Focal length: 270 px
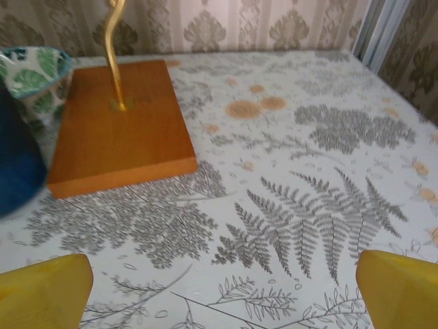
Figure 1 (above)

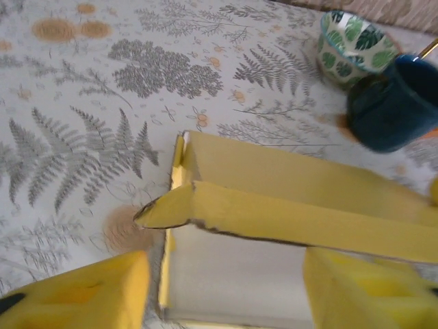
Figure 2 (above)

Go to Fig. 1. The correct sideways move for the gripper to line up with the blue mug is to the left.
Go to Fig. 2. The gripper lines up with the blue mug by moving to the right.
